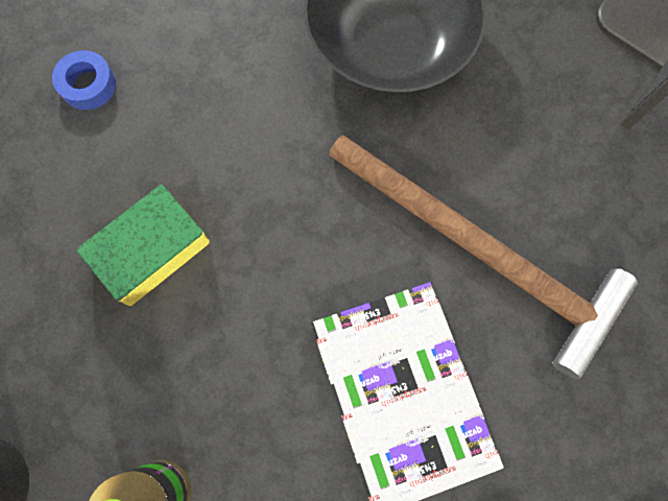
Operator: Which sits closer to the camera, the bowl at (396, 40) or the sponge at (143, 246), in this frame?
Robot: the sponge
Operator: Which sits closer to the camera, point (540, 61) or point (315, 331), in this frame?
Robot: point (315, 331)
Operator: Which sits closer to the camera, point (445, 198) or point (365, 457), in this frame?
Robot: point (365, 457)
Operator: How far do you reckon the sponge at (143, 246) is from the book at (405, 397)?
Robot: roughly 27.6 centimeters
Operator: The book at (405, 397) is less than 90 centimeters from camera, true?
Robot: yes
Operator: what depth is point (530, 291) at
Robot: roughly 53.2 centimeters
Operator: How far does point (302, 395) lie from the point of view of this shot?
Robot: roughly 51.9 centimeters
